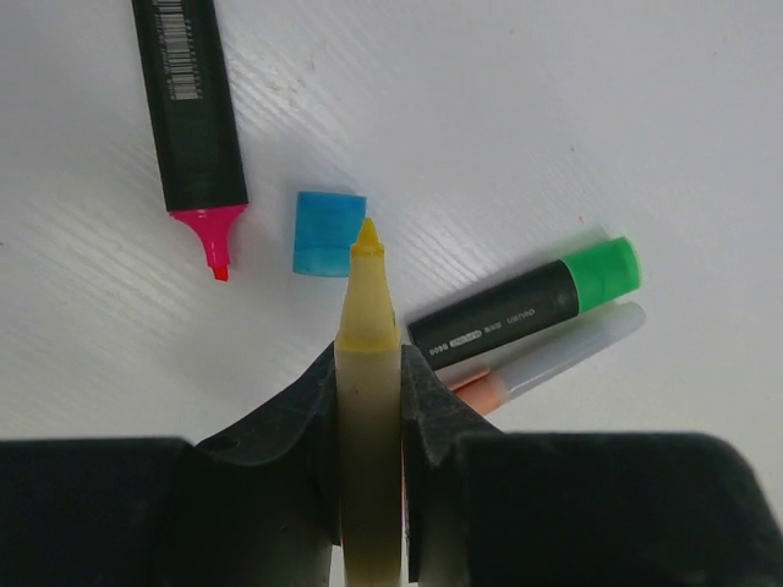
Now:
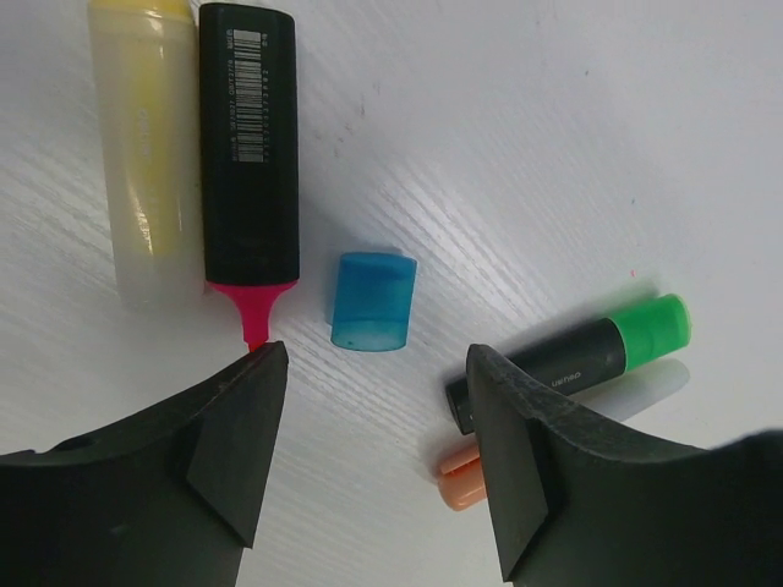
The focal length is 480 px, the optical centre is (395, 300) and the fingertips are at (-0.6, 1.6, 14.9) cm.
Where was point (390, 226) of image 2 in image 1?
[344, 170]
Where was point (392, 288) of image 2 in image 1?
[343, 219]
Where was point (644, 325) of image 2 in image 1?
[594, 268]
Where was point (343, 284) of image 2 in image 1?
[300, 217]
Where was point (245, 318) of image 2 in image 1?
[204, 242]
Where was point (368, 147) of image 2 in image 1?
[320, 98]
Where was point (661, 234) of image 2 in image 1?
[604, 181]
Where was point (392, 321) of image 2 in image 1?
[343, 248]
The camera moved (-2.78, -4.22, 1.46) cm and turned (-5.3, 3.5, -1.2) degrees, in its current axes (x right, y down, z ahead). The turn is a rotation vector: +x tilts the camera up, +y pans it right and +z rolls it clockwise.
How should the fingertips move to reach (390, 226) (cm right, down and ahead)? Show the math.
Match in image 1: (344, 170)
Lens distortion: small
Without the rotation = (344, 170) rotated by (5.3, -3.5, 1.2) degrees = (315, 118)
Disparity in y = 118 − 226 = -108 px
Pixels from centre = 118 − 300 = -182 px
Depth = (focal length × move down − pixels from centre × move ahead) / disparity = (480 × (-4.22) − (-182) × 1.46) / (-108) = (-2025.6 − (-265.72)) / (-108) = -1759.88 / (-108) = 16.3 cm
Right of the camera = (x − centre x) × depth / focal length = (390 − 395) × 16.3 / 480 = -0.2 cm
Down from the camera = (y − centre y) × depth / focal length = (226 − 300) × 16.3 / 480 = -2.5 cm
Offset = (right, down, depth) − fingertips = (-0.2, -2.5, 16.3) − (-0.6, 1.6, 14.9) = (0.4, -4.1, 1.4) cm
Would the fingertips close on that exact spot? no
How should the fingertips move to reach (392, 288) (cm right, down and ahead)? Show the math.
Match in image 1: (343, 219)
Lens distortion: small
Without the rotation = (343, 219) rotated by (5.3, -3.5, 1.2) degrees = (314, 170)
Disparity in y = 170 − 288 = -118 px
Pixels from centre = 170 − 300 = -130 px
Depth = (focal length × move down − pixels from centre × move ahead) / disparity = (480 × (-4.22) − (-130) × 1.46) / (-118) = (-2025.6 − (-189.8)) / (-118) = -1835.8 / (-118) = 15.6 cm
Right of the camera = (x − centre x) × depth / focal length = (392 − 395) × 15.6 / 480 = -0.1 cm
Down from the camera = (y − centre y) × depth / focal length = (288 − 300) × 15.6 / 480 = -0.4 cm
Offset = (right, down, depth) − fingertips = (-0.1, -0.4, 15.6) − (-0.6, 1.6, 14.9) = (0.5, -2.0, 0.7) cm
Would the fingertips close on that exact spot? no
